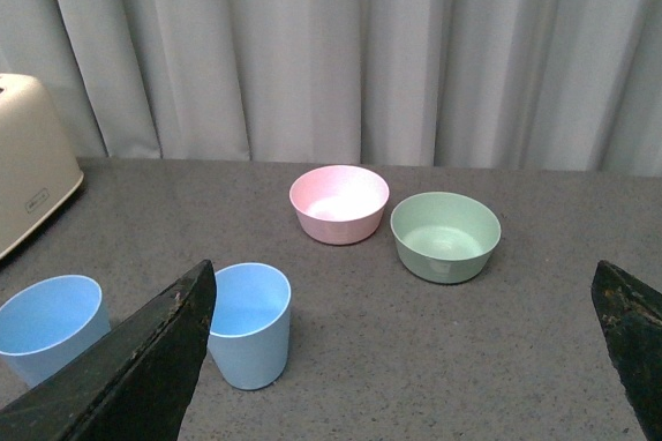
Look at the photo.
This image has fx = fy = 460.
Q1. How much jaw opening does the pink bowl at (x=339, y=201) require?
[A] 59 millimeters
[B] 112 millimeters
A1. B

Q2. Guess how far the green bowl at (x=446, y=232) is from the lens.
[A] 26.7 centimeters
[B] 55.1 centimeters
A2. B

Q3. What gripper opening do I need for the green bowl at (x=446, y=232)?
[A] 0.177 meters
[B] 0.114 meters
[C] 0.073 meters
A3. B

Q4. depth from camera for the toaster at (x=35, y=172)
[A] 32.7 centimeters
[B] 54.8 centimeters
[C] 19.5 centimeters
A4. B

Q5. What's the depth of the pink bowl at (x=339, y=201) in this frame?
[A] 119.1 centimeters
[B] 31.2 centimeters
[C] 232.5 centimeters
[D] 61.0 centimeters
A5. D

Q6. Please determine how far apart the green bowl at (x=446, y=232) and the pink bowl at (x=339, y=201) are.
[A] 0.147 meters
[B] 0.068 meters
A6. A

